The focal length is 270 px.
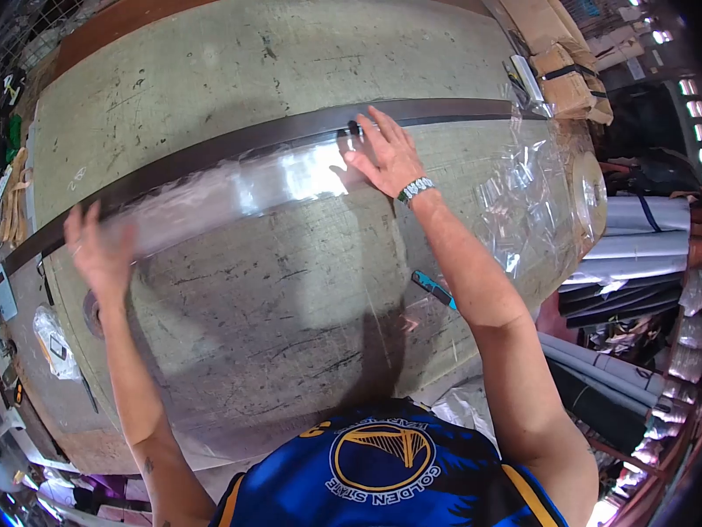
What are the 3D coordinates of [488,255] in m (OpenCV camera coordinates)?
(0.183, -0.010, 0.326)

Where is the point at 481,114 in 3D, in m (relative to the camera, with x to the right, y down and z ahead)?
(0.345, -0.381, 0.562)

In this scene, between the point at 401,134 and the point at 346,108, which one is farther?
the point at 346,108

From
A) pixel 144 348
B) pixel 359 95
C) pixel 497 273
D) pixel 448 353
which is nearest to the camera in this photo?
pixel 497 273

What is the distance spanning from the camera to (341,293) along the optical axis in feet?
1.584

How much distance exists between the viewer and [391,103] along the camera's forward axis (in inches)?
19.01

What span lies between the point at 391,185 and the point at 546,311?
2.465 meters

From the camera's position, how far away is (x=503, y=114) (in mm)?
586

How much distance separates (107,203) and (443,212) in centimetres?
56.3

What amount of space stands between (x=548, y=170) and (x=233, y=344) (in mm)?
965

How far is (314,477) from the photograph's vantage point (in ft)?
0.657

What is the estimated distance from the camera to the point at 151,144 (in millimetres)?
346

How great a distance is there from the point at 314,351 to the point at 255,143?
0.382m

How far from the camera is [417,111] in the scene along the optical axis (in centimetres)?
50.8

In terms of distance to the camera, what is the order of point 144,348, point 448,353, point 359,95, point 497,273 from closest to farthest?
point 497,273 → point 144,348 → point 359,95 → point 448,353

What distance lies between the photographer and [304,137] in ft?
1.417

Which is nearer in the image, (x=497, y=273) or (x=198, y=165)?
(x=497, y=273)

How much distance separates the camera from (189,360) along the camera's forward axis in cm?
39.6

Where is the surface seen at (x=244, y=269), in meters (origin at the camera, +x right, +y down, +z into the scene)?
(-0.175, 0.010, 0.422)

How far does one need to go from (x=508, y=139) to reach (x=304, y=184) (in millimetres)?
578

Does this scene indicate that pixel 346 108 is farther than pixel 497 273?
Yes

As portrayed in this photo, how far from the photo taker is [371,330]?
50.6 cm

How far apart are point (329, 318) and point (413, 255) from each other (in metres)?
0.204
